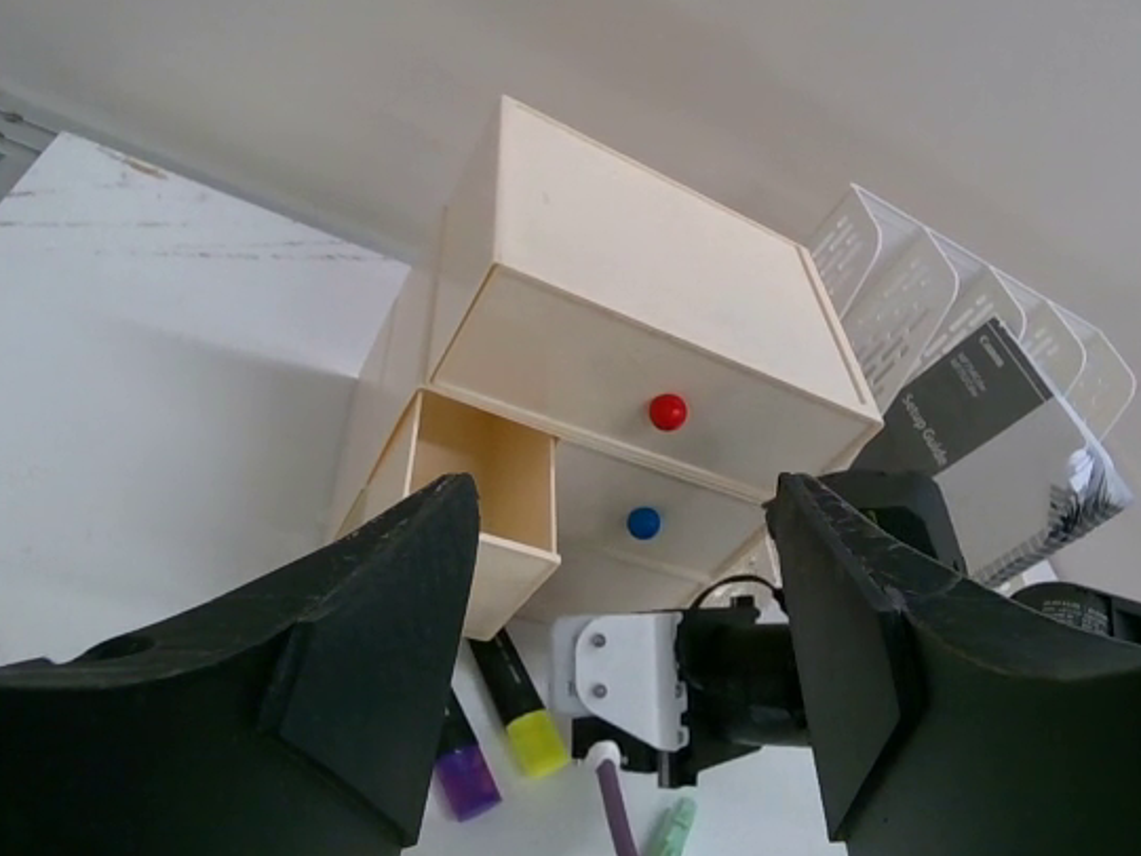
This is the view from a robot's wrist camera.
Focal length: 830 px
If something were placed exactly halfway between the red knob and the purple highlighter at pixel (462, 772), would it appear to the right of the red knob?
[a] no
[b] yes
[a]
Were this image turned on its side counterclockwise, would the red knob be shown above or below the purple highlighter at pixel (462, 772)?
[a] below
[b] above
[b]
